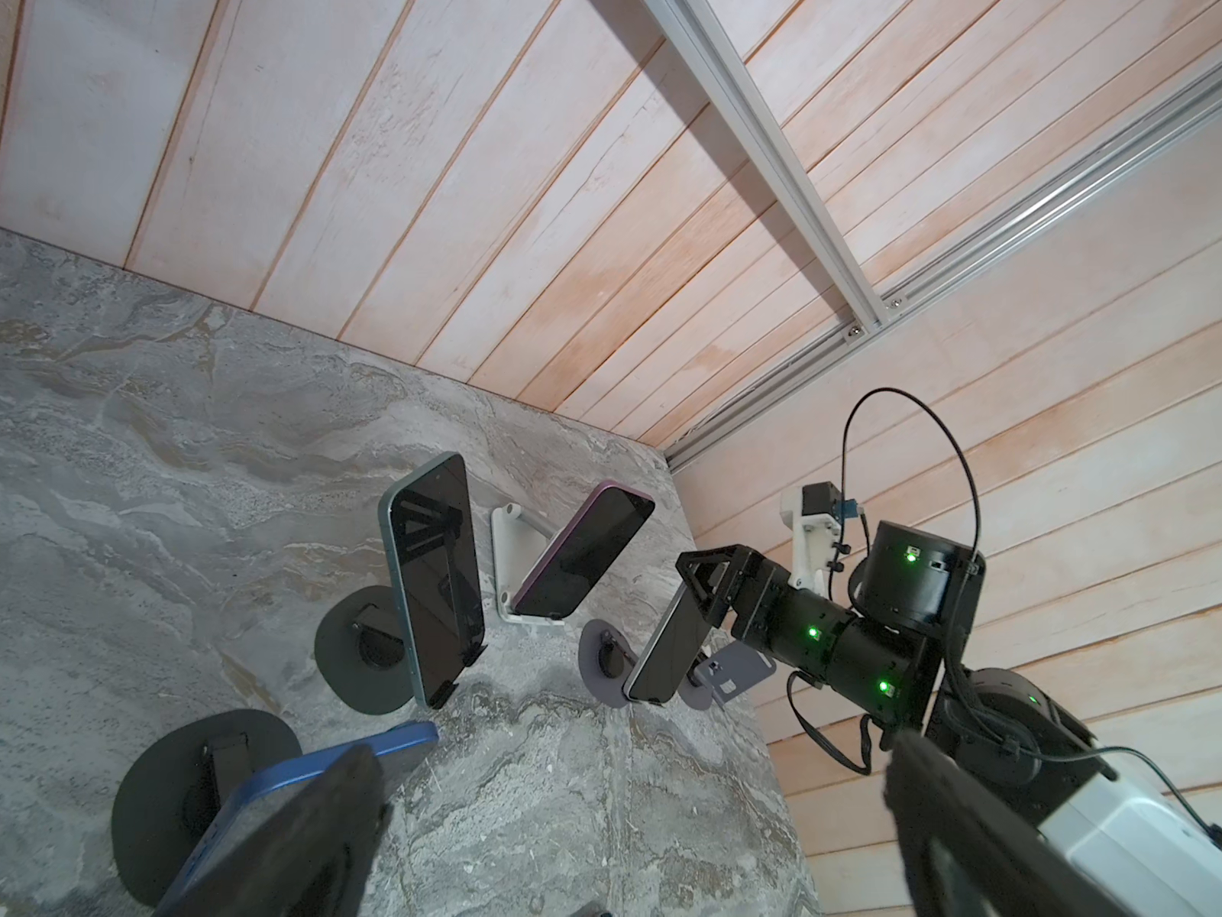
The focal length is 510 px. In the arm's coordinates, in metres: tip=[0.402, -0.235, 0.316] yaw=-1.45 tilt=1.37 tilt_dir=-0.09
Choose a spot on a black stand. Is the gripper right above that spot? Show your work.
Black stand: at (192, 769)
Where the gripper would land: below the picture
Offset right in the picture ≈ -0.024 m
Offset up in the picture ≈ 0.067 m
Picture right, in the arm's axes = (cos(yaw), sin(yaw)) = (cos(-1.45), sin(-1.45)) = (0.121, -0.993)
Picture up, in the arm's axes = (-sin(yaw), cos(yaw)) = (0.993, 0.121)
Move = offset right × picture right + offset up × picture up = -0.024 × (0.121, -0.993) + 0.067 × (0.993, 0.121) = (0.064, 0.032) m
Goal = tip + move = (0.402, -0.235) + (0.064, 0.032) = (0.466, -0.203) m
Length of the move = √(0.064² + 0.032²) = 0.072 m
Lined up (within 0.02 m)? 0.072 ≥ 0.02, so no
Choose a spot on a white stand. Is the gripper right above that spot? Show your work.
White stand: at (523, 533)
Where the gripper would land: below the picture
Offset right in the picture ≈ 0.140 m
Offset up in the picture ≈ 0.309 m
Picture right, in the arm's axes = (cos(yaw), sin(yaw)) = (cos(-1.45), sin(-1.45)) = (0.121, -0.993)
Picture up, in the arm's axes = (-sin(yaw), cos(yaw)) = (0.993, 0.121)
Move = offset right × picture right + offset up × picture up = 0.140 × (0.121, -0.993) + 0.309 × (0.993, 0.121) = (0.324, -0.102) m
Goal = tip + move = (0.402, -0.235) + (0.324, -0.102) = (0.726, -0.337) m
Length of the move = √(0.324² + (-0.102)²) = 0.340 m
Lined up (within 0.02 m)? 0.340 ≥ 0.02, so no
